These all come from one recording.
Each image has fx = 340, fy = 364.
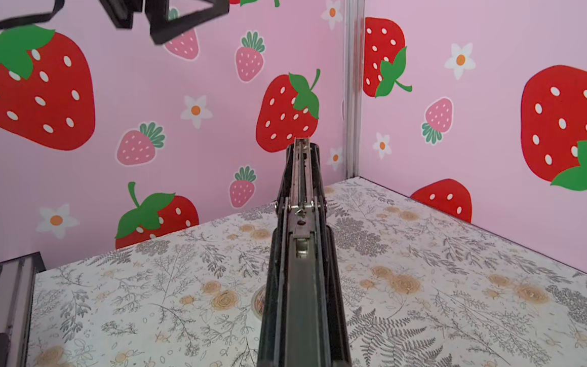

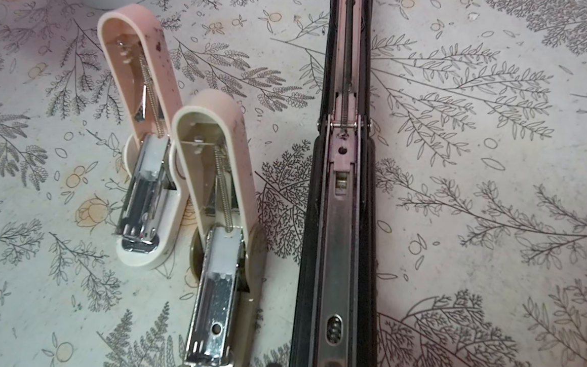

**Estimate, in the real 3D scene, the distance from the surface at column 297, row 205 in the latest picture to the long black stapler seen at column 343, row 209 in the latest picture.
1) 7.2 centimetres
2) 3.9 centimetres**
2) 3.9 centimetres

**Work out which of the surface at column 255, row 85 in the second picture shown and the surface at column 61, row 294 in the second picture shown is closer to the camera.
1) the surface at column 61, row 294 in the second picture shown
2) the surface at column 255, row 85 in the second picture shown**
1) the surface at column 61, row 294 in the second picture shown

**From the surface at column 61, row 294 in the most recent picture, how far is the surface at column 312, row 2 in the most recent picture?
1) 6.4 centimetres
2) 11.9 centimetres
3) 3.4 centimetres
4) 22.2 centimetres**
4) 22.2 centimetres

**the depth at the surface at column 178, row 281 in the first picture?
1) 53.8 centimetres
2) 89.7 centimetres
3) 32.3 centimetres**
1) 53.8 centimetres

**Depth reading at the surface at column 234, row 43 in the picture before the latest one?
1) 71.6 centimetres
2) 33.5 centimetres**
1) 71.6 centimetres

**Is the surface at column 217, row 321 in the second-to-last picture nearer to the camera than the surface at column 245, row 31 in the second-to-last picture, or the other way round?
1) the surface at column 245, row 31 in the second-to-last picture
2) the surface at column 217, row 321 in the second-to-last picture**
2) the surface at column 217, row 321 in the second-to-last picture

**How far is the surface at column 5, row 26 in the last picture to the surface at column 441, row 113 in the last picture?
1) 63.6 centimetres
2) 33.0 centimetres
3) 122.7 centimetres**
2) 33.0 centimetres

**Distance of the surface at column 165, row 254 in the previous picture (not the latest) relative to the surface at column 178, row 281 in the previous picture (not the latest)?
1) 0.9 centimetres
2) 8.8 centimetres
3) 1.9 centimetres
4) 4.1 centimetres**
2) 8.8 centimetres

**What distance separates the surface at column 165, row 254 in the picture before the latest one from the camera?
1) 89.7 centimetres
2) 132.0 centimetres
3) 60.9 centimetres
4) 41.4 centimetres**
3) 60.9 centimetres

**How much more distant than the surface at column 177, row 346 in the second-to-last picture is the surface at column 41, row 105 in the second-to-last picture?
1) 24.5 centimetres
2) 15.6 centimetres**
2) 15.6 centimetres

